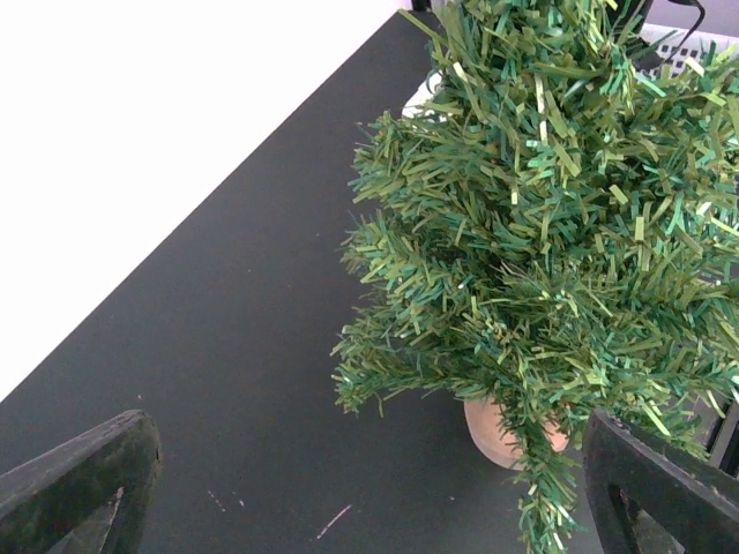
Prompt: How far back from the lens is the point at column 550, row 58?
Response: 123 mm or so.

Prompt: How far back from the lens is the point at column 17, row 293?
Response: 584 mm or so.

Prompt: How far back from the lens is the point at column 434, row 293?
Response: 207 mm or so.

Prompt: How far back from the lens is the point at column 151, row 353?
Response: 597 mm or so.

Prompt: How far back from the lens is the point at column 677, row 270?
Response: 159 mm or so.

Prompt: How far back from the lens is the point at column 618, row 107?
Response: 128 mm or so.

